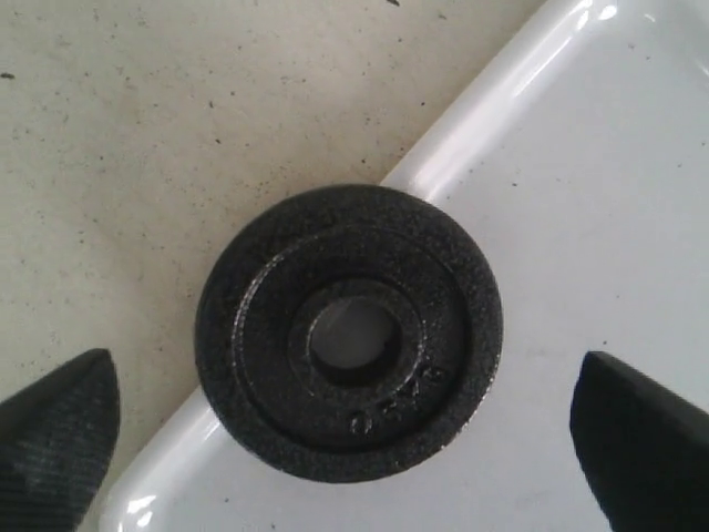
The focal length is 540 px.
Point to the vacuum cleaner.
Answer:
no vacuum cleaner visible
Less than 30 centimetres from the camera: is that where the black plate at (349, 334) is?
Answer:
yes
